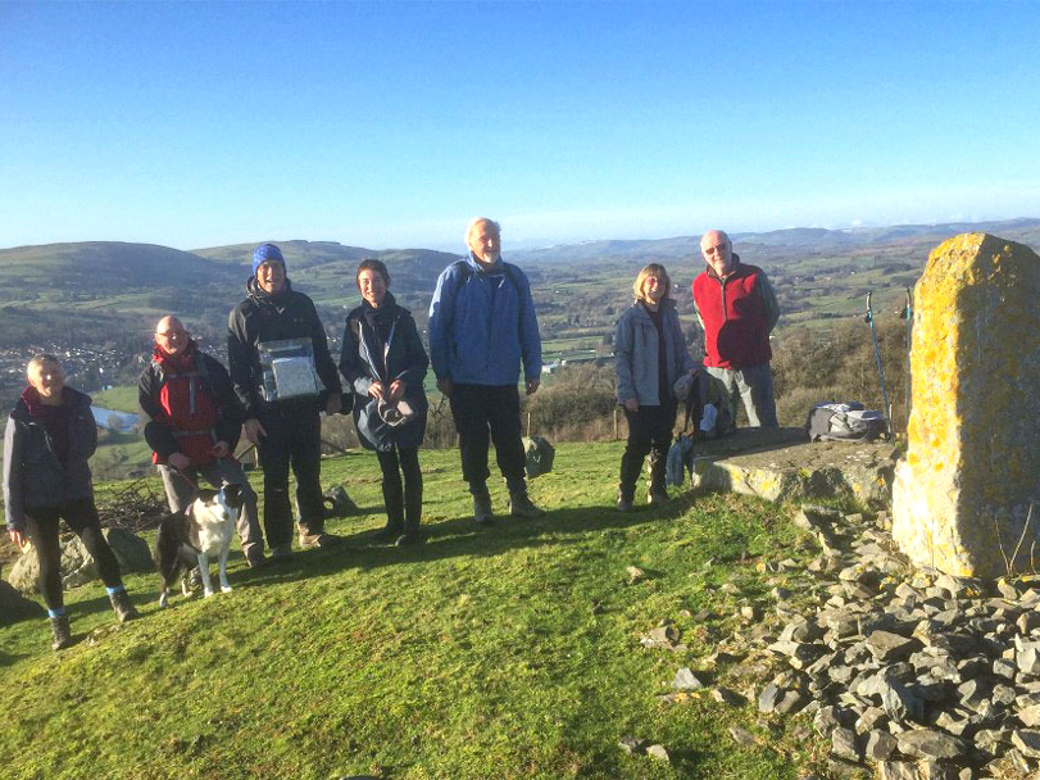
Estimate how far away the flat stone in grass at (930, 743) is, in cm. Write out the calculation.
Opposite edges: (896, 741), (966, 747)
Actual size ≈ 36.8 cm
Size in pixels = √((966 − 896)² + (747 − 741)²) = 70 px
Focal length ≈ 770 px
Depth = focal length × actual size ÷ size in pixels = 770 × 36.8 ÷ 70 = 404.8 cm
